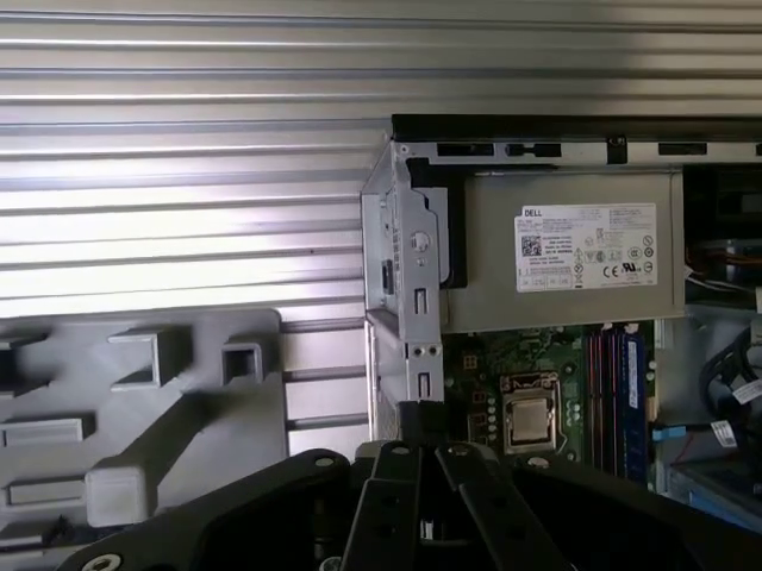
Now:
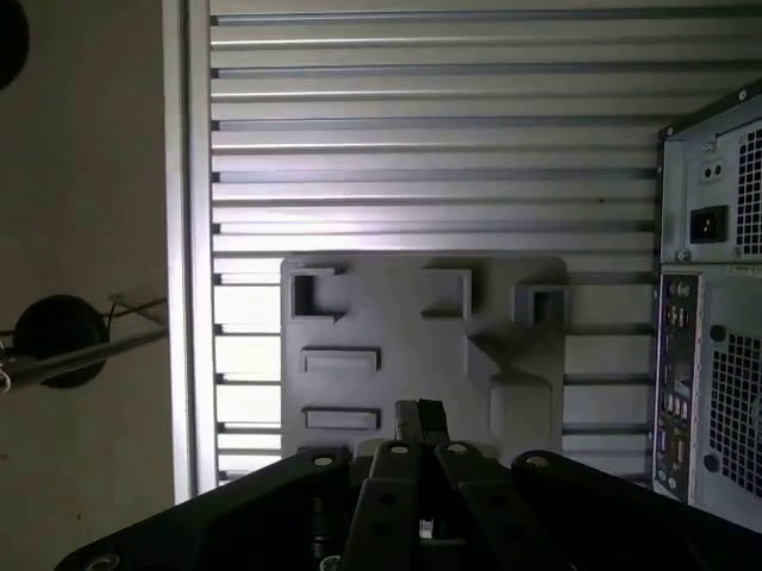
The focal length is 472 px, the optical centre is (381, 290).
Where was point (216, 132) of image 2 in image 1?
out of view
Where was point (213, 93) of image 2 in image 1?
out of view
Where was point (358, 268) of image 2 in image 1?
[62, 332]
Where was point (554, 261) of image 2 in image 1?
[268, 312]
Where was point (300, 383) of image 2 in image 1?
[4, 459]
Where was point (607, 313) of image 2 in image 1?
[325, 359]
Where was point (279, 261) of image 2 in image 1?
out of view
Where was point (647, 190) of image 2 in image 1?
[354, 240]
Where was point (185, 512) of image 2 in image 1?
on the gripper
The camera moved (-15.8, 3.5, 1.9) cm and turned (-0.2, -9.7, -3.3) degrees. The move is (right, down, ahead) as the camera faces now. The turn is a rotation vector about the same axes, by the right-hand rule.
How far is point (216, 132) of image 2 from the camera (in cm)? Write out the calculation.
Match in image 1: out of view, so can't triangulate
Depth ~ 36.2 cm
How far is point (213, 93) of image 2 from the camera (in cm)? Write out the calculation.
Match in image 1: out of view, so can't triangulate
Depth ~ 36.0 cm
